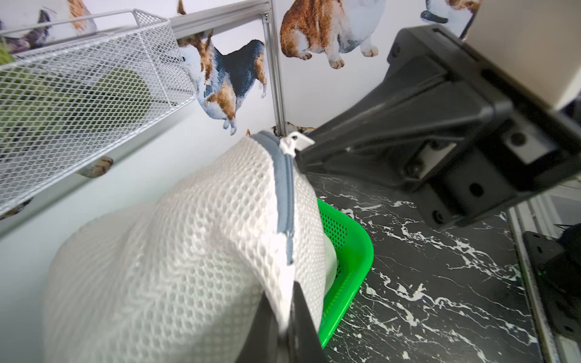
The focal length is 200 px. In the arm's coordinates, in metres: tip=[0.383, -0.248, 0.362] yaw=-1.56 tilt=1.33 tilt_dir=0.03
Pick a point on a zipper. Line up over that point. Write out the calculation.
Zipper: pixel (285, 194)
Where the gripper would land: (284, 292)
Error right in the image ≈ 0.004 m
Error up in the image ≈ 0.026 m
Image right, in the arm's axes = (cos(yaw), sin(yaw)) = (cos(-1.56), sin(-1.56)) = (0.011, -1.000)
Image up, in the arm's axes = (-sin(yaw), cos(yaw)) = (1.000, 0.011)
Move = error right * image right + error up * image up = 0.004 * (0.011, -1.000) + 0.026 * (1.000, 0.011) = (0.026, -0.004) m
Goal = tip + move = (0.383, -0.248) + (0.026, -0.004) = (0.409, -0.252) m
Length of the move = sqrt(0.026^2 + (-0.004)^2) = 0.026 m
Lined up before the move (within 0.02 m)? 0.026 >= 0.02, so no
